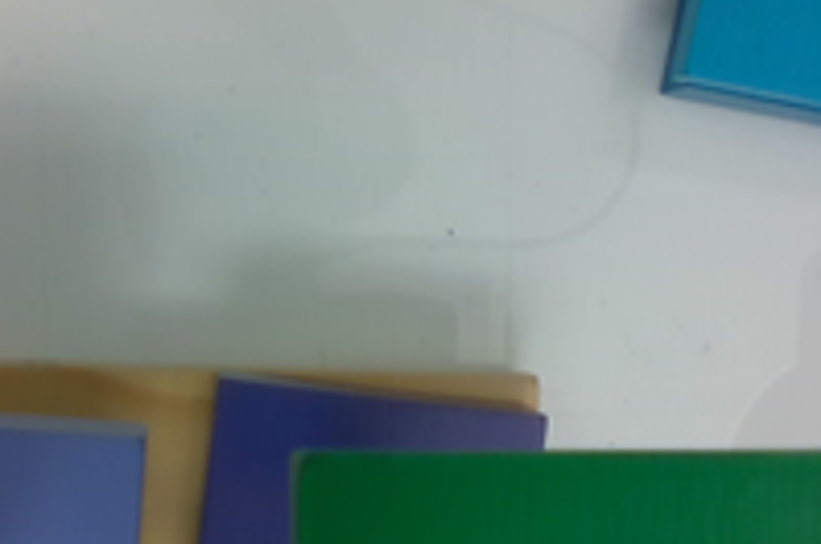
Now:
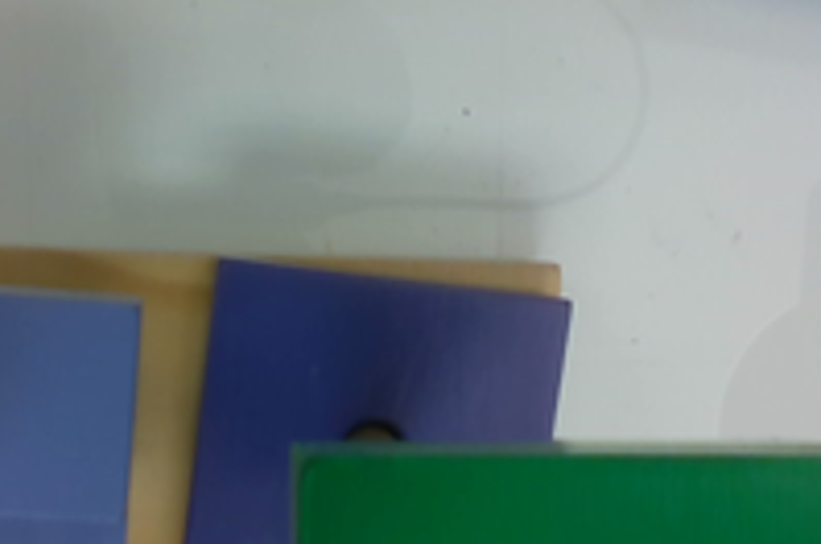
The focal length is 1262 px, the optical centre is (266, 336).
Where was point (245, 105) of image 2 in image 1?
[245, 227]
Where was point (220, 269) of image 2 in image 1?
[220, 387]
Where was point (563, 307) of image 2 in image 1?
[539, 421]
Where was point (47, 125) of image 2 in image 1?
[62, 247]
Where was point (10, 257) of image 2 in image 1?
[26, 372]
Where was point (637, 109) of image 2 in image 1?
[611, 229]
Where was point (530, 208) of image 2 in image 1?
[511, 322]
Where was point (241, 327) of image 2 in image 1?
[240, 440]
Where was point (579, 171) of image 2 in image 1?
[557, 286]
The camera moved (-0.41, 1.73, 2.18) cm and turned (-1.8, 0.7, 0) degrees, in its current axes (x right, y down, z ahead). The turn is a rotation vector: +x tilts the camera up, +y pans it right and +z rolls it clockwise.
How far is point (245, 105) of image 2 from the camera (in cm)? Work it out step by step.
Same point in image 1: (245, 227)
Lens distortion: small
With the camera's turn undone = (245, 227) rotated by (1.8, -0.7, 0) degrees = (229, 187)
Disparity in y = 187 − 105 = 82 px
Pixels from centre = 187 − 336 = -149 px
Depth = (focal length × move down − pixels from centre × move ahead) ÷ disparity = (1262 × 1.73 − (-149) × 2.18) ÷ 82 = (2183.26 − (-324.82)) ÷ 82 = 2508.08 ÷ 82 = 30.6 cm
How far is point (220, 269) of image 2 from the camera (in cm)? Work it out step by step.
Same point in image 1: (220, 387)
Lens distortion: small
With the camera's turn undone = (220, 387) rotated by (1.8, -0.7, 0) degrees = (205, 347)
Disparity in y = 347 − 269 = 78 px
Pixels from centre = 347 − 336 = 11 px
Depth = (focal length × move down − pixels from centre × move ahead) ÷ disparity = (1262 × 1.73 − 11 × 2.18) ÷ 78 = (2183.26 − 23.98) ÷ 78 = 2159.28 ÷ 78 = 27.7 cm
